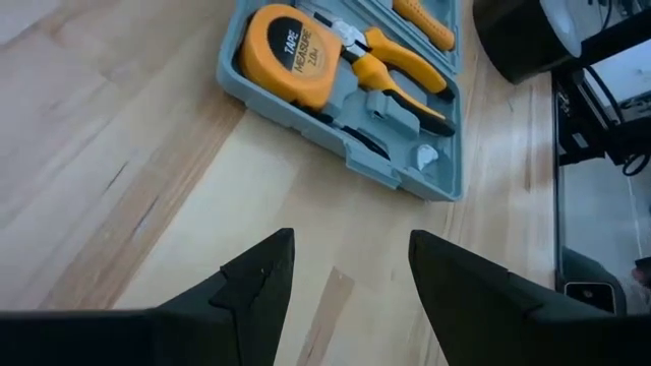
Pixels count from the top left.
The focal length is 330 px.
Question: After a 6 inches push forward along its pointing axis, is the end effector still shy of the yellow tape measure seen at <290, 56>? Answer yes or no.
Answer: No

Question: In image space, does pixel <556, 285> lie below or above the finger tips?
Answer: In the photo, pixel <556, 285> is below the finger tips.

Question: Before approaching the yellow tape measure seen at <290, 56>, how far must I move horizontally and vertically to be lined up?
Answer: Correction is 1.3 inches left and 2.4 inches up.

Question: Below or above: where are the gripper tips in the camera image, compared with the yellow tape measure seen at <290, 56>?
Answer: The gripper tips appear below the yellow tape measure seen at <290, 56> in the camera image.

